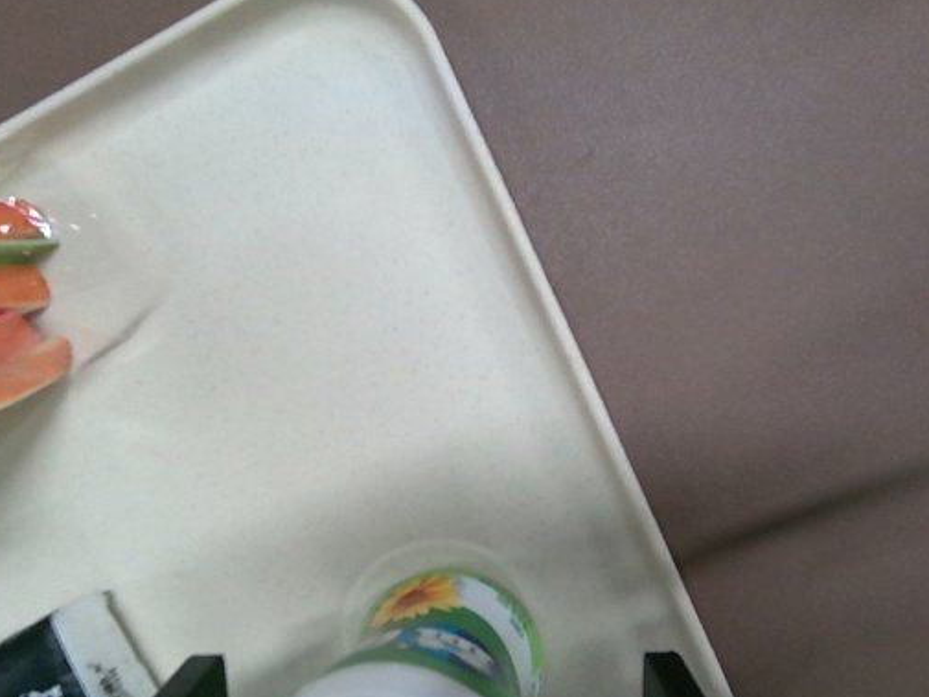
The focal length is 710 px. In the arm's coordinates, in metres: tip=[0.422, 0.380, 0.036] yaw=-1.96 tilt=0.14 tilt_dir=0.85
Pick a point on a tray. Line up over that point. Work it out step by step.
Tray: pixel (341, 377)
Where the gripper would land: (441, 660)
Error right in the picture ≈ -0.035 m
Error up in the picture ≈ 0.061 m
Picture right, in the arm's axes = (cos(yaw), sin(yaw)) = (cos(-1.96), sin(-1.96)) = (-0.379, -0.925)
Picture up, in the arm's axes = (-sin(yaw), cos(yaw)) = (0.925, -0.379)
Move = error right × picture right + error up × picture up = -0.035 × (-0.379, -0.925) + 0.061 × (0.925, -0.379) = (0.070, 0.009) m
Goal = tip + move = (0.422, 0.380) + (0.070, 0.009) = (0.492, 0.389) m
Distance to move = √(0.070² + 0.009²) = 0.071 m
Lined up to begin with (within 0.02 m)? 0.071 ≥ 0.02, so no
